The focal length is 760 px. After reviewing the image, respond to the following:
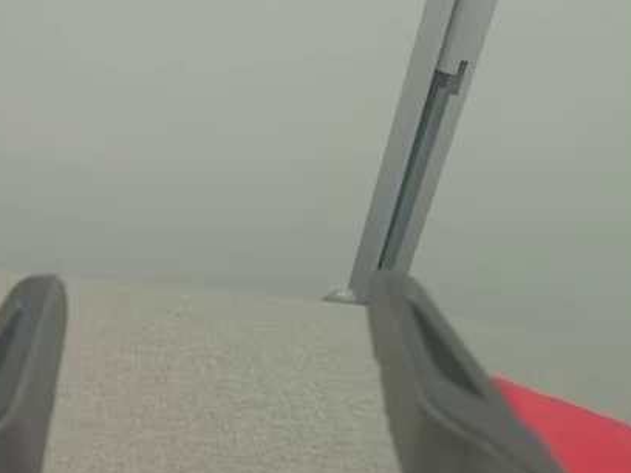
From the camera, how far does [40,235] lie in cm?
71.9

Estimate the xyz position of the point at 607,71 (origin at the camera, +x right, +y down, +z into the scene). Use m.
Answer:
(0.296, -0.169, 0.812)

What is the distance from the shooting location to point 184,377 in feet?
1.261

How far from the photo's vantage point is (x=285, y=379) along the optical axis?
1.326 ft

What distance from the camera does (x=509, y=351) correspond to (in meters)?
0.510

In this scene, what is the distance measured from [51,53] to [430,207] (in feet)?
1.390

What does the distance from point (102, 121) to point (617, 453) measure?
503 millimetres

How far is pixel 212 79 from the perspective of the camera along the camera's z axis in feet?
2.305

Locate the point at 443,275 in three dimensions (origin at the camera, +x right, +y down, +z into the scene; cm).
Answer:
(13.9, 4.4, 87.7)

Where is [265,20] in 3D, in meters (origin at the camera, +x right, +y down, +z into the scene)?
(-0.046, -0.197, 0.694)

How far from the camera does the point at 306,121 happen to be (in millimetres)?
746

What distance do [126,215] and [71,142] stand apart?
0.297ft

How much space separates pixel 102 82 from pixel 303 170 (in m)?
0.216

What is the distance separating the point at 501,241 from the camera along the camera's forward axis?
877 millimetres

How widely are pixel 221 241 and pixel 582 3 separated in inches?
16.88

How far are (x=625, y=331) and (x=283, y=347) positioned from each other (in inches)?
25.28

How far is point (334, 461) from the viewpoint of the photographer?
348mm

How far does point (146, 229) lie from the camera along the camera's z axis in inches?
29.40
